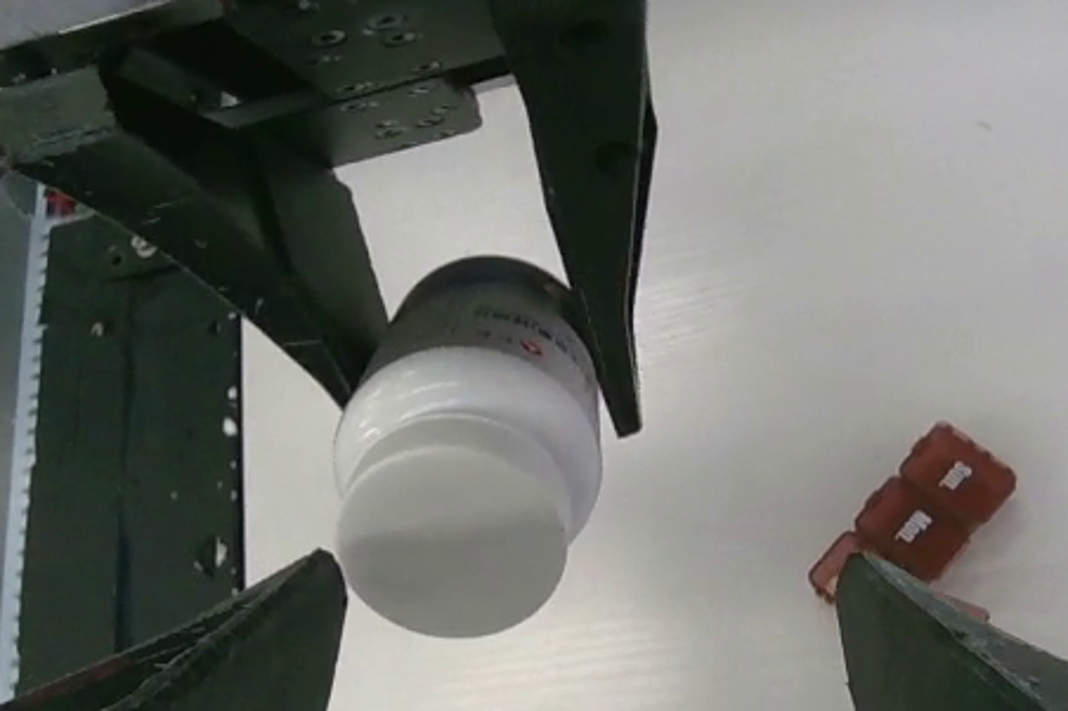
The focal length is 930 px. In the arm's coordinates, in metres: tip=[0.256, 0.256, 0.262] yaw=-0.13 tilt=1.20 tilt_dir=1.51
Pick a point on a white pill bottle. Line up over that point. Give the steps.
White pill bottle: pixel (469, 464)
Going straight down, the gripper lands at: (699, 691)
Error right in the image ≈ -0.018 m
Error up in the image ≈ 0.018 m
Image right, in the arm's axes = (cos(yaw), sin(yaw)) = (cos(-0.13), sin(-0.13)) = (0.992, -0.130)
Image up, in the arm's axes = (-sin(yaw), cos(yaw)) = (0.130, 0.992)
Move = error right · image right + error up · image up = -0.018 · (0.992, -0.130) + 0.018 · (0.130, 0.992) = (-0.016, 0.020) m
Goal = tip + move = (0.256, 0.256) + (-0.016, 0.020) = (0.240, 0.276) m
Length of the move = √((-0.016)² + 0.020²) = 0.026 m
Lined up already (within 0.02 m)? 0.026 ≥ 0.02, so no
